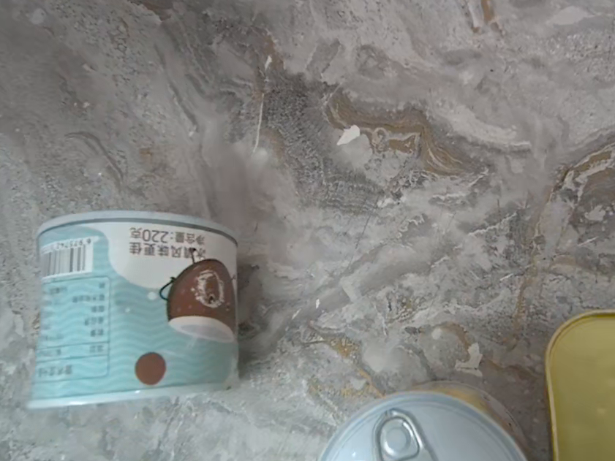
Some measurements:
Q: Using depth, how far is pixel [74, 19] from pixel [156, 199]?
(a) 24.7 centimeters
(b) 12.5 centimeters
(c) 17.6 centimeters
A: b
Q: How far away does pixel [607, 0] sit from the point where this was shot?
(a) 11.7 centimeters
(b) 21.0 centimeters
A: b
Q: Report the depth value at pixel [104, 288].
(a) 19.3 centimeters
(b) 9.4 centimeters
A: a
